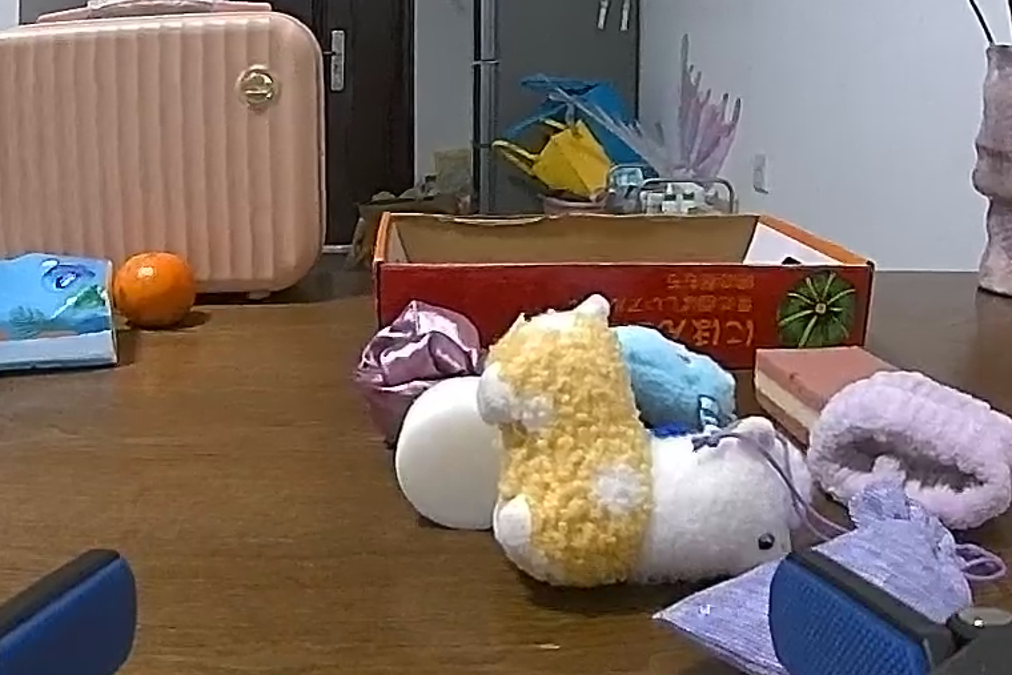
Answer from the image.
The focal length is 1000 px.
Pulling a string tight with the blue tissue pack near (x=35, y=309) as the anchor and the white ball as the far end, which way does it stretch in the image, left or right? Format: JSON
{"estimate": "right"}

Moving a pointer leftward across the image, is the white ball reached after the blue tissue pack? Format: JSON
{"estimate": "no"}

